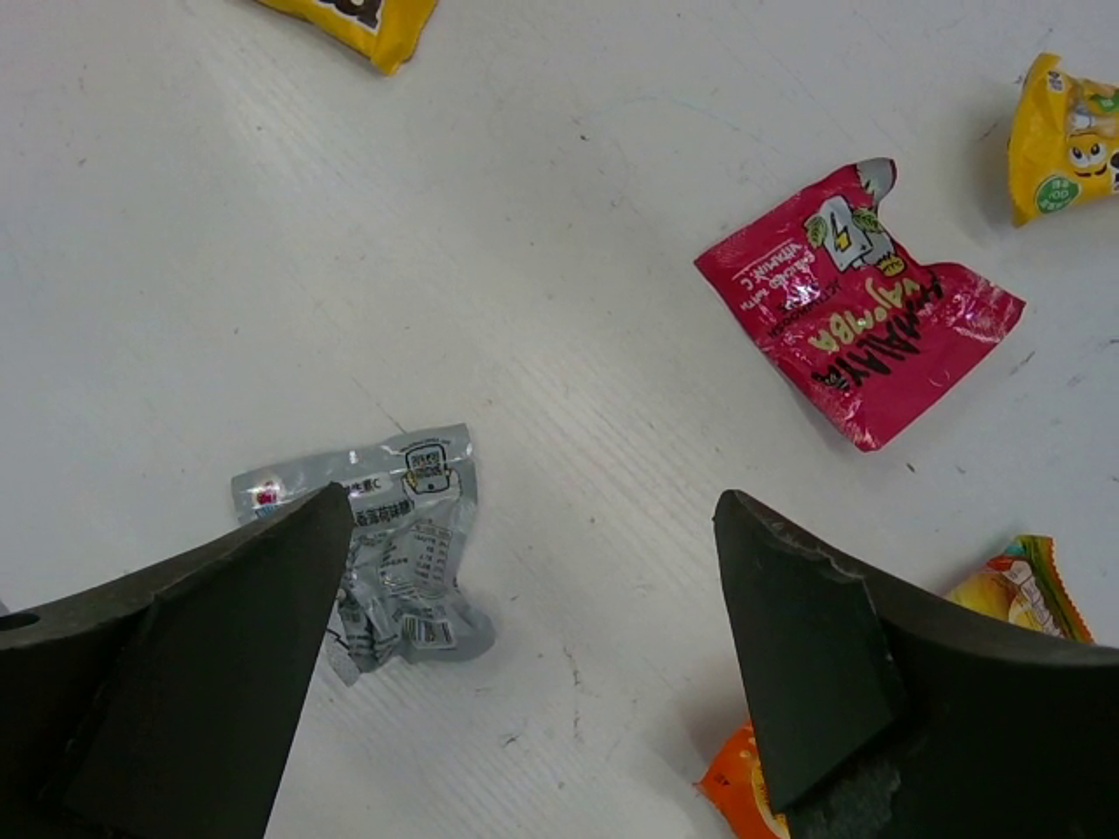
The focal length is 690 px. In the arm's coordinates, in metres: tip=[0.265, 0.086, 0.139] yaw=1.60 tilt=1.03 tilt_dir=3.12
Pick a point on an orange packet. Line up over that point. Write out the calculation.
Orange packet: at (1016, 589)
Spot straight below the gripper: (522, 515)
Error right in the picture ≈ 0.187 m
Error up in the picture ≈ -0.027 m
Picture right, in the arm's axes = (cos(yaw), sin(yaw)) = (cos(1.60), sin(1.60)) = (-0.029, 1.000)
Picture up, in the arm's axes = (-sin(yaw), cos(yaw)) = (-1.000, -0.029)
Move = error right · picture right + error up · picture up = 0.187 · (-0.029, 1.000) + (-0.027) · (-1.000, -0.029) = (0.022, 0.188) m
Target = tip + move = (0.265, 0.086) + (0.022, 0.188) = (0.287, 0.274) m
Length of the move = √(0.022² + 0.188²) = 0.189 m
Lined up before moving (within 0.02 m)? 0.189 ≥ 0.02, so no
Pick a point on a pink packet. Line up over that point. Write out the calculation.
Pink packet: at (871, 331)
Spot straight below the gripper: (522, 515)
Error right in the picture ≈ 0.140 m
Error up in the picture ≈ 0.075 m
Picture right, in the arm's axes = (cos(yaw), sin(yaw)) = (cos(1.60), sin(1.60)) = (-0.029, 1.000)
Picture up, in the arm's axes = (-sin(yaw), cos(yaw)) = (-1.000, -0.029)
Move = error right · picture right + error up · picture up = 0.140 · (-0.029, 1.000) + 0.075 · (-1.000, -0.029) = (-0.079, 0.138) m
Target = tip + move = (0.265, 0.086) + (-0.079, 0.138) = (0.186, 0.224) m
Length of the move = √((-0.079)² + 0.138²) = 0.159 m
Lined up before moving (within 0.02 m)? 0.159 ≥ 0.02, so no
